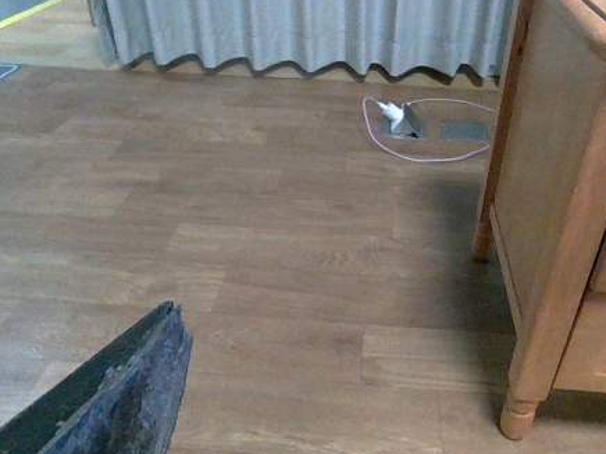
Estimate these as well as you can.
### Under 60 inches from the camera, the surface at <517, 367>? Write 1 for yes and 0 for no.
1

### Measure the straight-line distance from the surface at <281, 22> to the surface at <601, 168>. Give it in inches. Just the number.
56.7

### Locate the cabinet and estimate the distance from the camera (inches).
<577, 150>, 17.7 inches

